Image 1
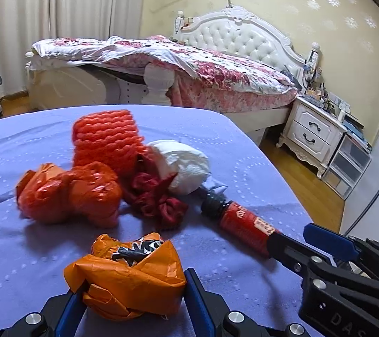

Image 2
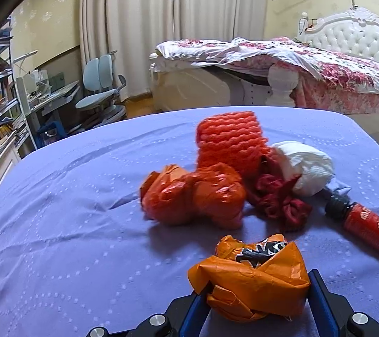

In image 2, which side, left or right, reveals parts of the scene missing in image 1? Left
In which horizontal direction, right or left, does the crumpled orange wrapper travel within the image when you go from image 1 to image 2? Right
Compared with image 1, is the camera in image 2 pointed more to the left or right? Left
